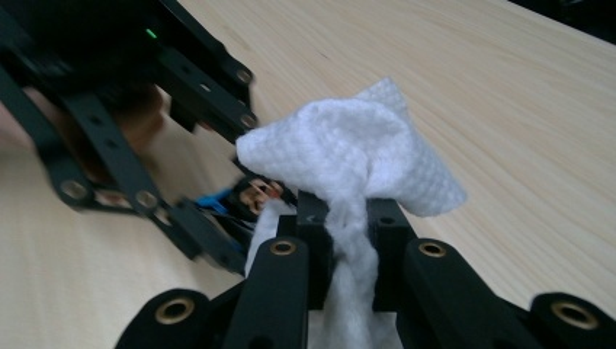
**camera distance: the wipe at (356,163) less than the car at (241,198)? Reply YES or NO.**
YES

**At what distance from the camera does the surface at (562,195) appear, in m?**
It's roughly 0.207 m from the lens.

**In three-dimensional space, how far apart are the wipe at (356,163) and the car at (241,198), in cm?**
roughly 6.1 cm

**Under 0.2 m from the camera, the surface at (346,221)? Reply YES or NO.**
YES

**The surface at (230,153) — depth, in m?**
I'd estimate 0.233 m.

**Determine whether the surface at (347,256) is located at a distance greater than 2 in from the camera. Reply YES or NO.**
YES

